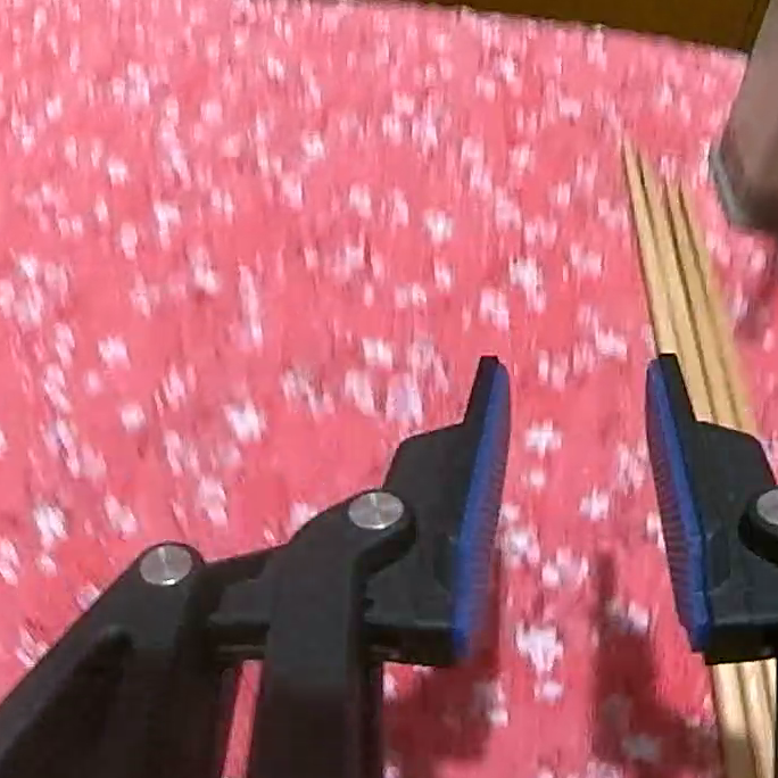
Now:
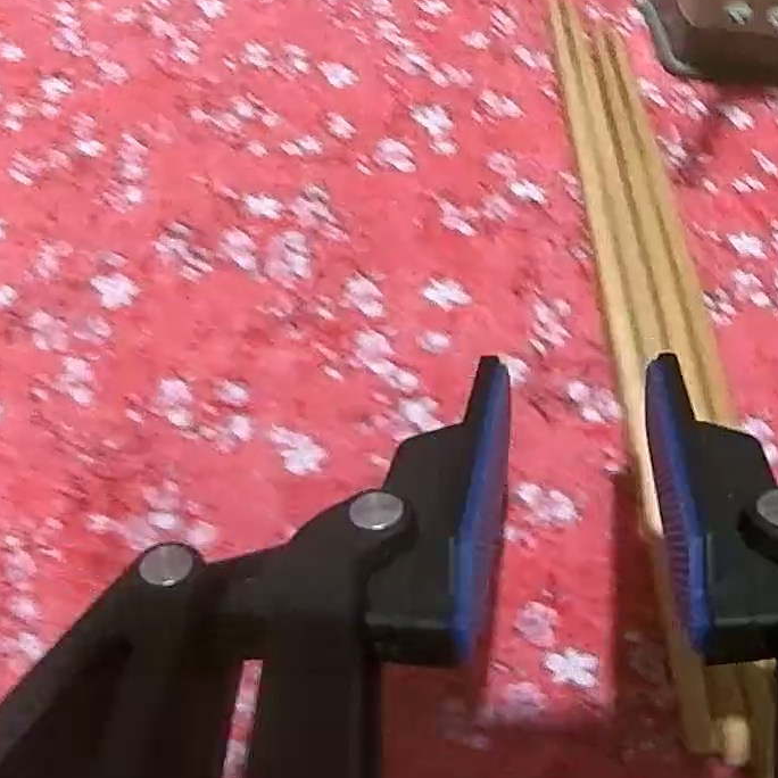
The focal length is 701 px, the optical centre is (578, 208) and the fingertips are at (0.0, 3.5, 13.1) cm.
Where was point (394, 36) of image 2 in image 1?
[486, 187]
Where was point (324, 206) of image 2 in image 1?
[432, 354]
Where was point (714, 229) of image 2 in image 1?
[771, 380]
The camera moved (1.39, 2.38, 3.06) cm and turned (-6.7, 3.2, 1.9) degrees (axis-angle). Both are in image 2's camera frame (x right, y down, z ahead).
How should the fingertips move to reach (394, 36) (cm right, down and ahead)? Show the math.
In image 1: (486, 187)
Lens distortion: too large to triangulate
Estimated depth ≈ 24.7 cm
Right of the camera ≈ -6.8 cm
Down from the camera ≈ -6.3 cm
From the fingertips = (right, down, depth) − fingertips = (-6.8, -6.3, 24.7) − (0.0, 3.5, 13.1) = (-6.8, -9.8, 11.6) cm
If I closed now, would that point be between the fingertips? no
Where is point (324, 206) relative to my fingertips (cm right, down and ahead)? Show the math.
In image 1: (432, 354)
Lens distortion: too large to triangulate
Estimated depth ≈ 19.0 cm
Right of the camera ≈ -7.2 cm
Down from the camera ≈ -0.1 cm
From the fingertips = (right, down, depth) − fingertips = (-7.2, -0.1, 19.0) − (0.0, 3.5, 13.1) = (-7.2, -3.6, 5.9) cm
If I closed now, would that point be between the fingertips? no
